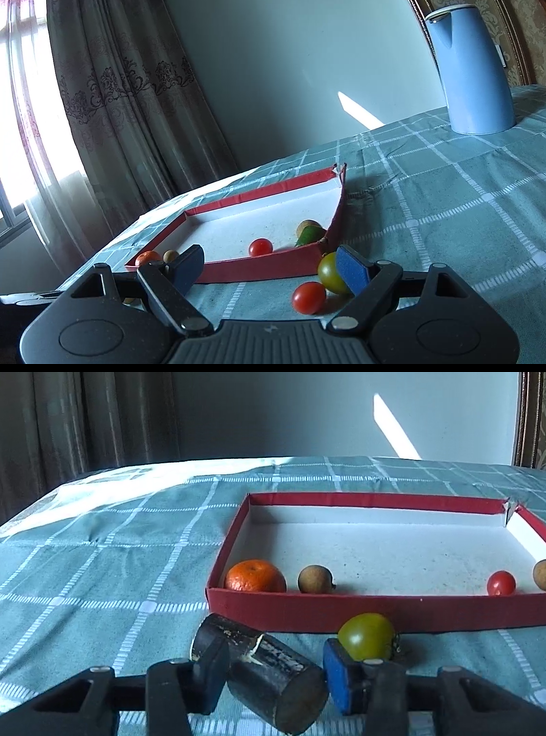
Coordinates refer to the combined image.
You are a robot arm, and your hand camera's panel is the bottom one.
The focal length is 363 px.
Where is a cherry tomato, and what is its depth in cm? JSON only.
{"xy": [501, 583], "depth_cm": 24.6}
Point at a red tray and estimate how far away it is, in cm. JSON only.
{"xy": [404, 612], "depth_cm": 21.9}
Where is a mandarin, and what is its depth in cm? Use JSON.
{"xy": [255, 576], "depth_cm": 24.1}
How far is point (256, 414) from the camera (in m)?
1.210
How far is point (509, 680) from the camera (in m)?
0.184
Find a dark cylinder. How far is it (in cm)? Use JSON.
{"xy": [268, 682], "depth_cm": 13.2}
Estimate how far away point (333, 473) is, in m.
0.580
